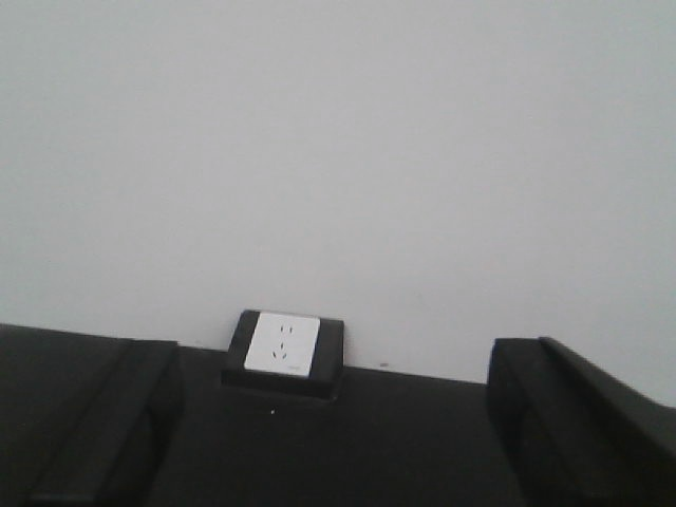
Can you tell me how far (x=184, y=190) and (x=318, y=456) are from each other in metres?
0.402

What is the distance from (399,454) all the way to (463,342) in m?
0.212

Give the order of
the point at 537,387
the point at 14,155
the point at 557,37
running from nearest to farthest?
1. the point at 537,387
2. the point at 557,37
3. the point at 14,155

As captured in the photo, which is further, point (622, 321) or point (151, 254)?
point (151, 254)

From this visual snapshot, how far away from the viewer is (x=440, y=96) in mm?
661

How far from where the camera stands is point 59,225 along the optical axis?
780 mm

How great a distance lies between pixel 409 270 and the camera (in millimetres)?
719

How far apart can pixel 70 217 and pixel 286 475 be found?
0.501 m

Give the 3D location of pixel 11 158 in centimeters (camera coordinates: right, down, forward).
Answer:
(-48.0, -11.5, 76.4)

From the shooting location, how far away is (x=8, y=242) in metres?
0.799

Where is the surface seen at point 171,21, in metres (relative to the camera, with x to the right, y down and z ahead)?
(-0.220, -0.284, 0.687)

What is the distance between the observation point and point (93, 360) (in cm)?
75.0

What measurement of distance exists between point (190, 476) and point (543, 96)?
1.933 ft

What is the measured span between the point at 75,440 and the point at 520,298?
68.6 cm

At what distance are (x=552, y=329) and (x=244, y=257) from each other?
439 mm

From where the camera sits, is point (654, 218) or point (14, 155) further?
point (14, 155)

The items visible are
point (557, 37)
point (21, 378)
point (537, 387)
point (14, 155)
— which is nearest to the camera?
point (537, 387)

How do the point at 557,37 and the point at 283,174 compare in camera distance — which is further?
the point at 283,174

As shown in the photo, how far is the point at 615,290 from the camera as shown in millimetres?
683

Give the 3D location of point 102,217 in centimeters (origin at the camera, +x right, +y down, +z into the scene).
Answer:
(-34.6, -3.0, 76.6)

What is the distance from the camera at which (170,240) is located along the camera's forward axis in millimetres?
760

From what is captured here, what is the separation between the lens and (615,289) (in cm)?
68.3

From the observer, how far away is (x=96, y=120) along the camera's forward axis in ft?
2.404
